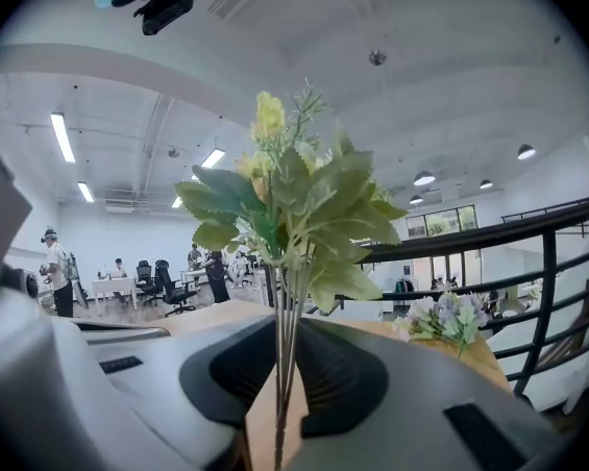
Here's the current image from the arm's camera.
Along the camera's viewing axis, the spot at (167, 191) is 438.0 centimetres out.
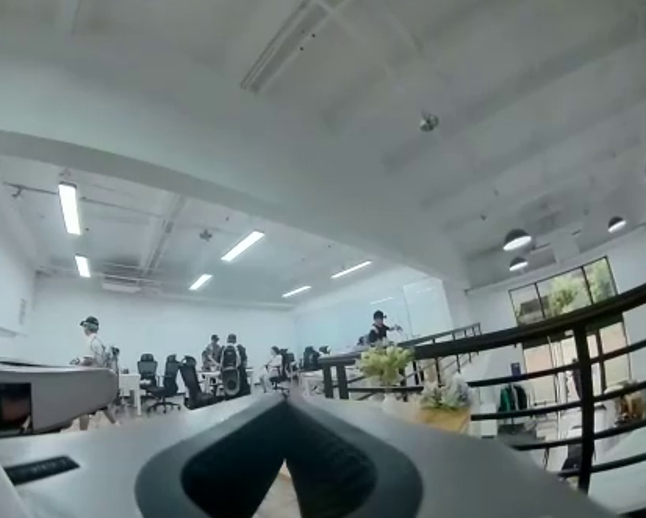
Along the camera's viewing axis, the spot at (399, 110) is 260.8 centimetres out.
